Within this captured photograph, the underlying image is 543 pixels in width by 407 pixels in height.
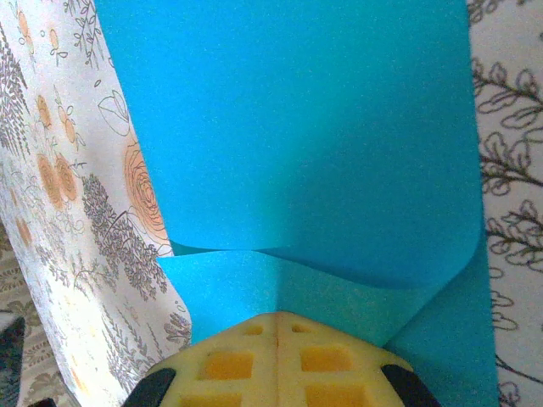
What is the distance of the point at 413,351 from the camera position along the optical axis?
0.217 ft

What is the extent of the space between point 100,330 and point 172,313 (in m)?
0.148

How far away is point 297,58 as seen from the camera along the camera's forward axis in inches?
2.58

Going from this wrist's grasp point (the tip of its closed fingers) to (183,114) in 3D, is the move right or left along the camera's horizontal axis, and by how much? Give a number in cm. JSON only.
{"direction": "left", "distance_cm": 2.7}

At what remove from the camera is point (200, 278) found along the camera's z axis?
0.375 ft

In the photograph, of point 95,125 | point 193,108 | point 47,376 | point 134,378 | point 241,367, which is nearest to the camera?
point 241,367

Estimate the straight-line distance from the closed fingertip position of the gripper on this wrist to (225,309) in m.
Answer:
0.024

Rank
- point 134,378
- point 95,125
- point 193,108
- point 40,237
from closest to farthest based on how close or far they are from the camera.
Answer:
point 193,108, point 95,125, point 134,378, point 40,237

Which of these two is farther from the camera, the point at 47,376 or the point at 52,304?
the point at 47,376

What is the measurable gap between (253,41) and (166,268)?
9.0 centimetres

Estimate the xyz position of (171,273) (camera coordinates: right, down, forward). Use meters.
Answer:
(-0.039, 0.027, 0.127)

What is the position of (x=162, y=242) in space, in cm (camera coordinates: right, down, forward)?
(-4.4, 1.5, 13.1)

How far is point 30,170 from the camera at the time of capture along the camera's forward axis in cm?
25.9

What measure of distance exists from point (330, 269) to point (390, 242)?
17 mm

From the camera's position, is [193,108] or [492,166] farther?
[193,108]

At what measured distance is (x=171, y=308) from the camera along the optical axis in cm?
14.4

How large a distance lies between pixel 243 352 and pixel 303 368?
13 millimetres

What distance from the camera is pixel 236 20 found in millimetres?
73

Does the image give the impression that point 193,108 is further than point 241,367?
Yes

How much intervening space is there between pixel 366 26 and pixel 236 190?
0.050m

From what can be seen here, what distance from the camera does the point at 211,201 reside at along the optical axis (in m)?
0.098

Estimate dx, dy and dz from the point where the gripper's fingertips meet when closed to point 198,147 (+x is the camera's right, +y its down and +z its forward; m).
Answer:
(-0.023, -0.051, 0.002)

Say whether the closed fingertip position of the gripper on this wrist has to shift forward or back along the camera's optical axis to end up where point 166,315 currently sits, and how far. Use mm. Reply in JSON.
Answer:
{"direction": "forward", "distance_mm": 57}

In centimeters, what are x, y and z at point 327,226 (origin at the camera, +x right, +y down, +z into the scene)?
(1.2, 0.5, 7.3)

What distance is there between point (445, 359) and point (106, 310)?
8.67 inches

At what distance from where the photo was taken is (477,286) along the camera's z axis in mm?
54

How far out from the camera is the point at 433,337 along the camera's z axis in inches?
2.46
